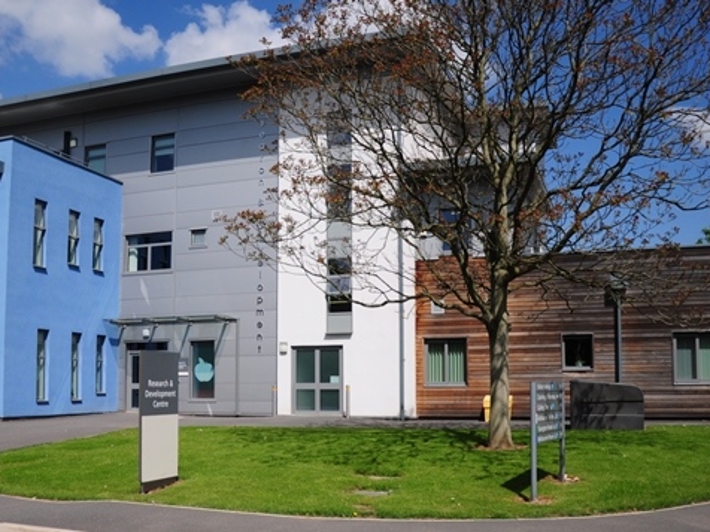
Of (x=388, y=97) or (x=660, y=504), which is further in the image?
(x=388, y=97)

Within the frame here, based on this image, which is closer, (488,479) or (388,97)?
(488,479)

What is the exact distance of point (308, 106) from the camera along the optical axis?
1982 cm

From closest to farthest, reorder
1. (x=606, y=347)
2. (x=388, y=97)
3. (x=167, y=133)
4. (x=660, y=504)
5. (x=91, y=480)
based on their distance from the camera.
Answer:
(x=660, y=504) < (x=91, y=480) < (x=388, y=97) < (x=606, y=347) < (x=167, y=133)

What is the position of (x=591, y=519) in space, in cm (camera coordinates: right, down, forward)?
(298, 320, 1170)

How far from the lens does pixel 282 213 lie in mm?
31706

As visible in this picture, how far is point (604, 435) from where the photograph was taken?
1940 centimetres

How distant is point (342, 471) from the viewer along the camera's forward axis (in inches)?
607

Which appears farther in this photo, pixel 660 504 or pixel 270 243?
pixel 270 243

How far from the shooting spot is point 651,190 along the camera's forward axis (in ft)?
54.9

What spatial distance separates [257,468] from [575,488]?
17.6 feet

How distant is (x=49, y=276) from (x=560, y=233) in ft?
64.5

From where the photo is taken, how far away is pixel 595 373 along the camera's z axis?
1110 inches

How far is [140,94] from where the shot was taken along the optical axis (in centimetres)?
3400

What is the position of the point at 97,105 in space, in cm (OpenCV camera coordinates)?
(-991, -620, 3513)

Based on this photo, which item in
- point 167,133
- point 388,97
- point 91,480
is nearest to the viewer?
point 91,480

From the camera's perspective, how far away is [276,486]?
13987mm

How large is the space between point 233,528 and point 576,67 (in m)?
9.69

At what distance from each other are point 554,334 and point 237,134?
42.9 feet

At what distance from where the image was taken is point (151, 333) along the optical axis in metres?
33.6

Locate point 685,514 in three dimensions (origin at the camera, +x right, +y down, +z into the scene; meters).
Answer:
(4.24, 3.20, 11.93)

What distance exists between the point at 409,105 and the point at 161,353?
718 cm

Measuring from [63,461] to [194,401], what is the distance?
15278mm
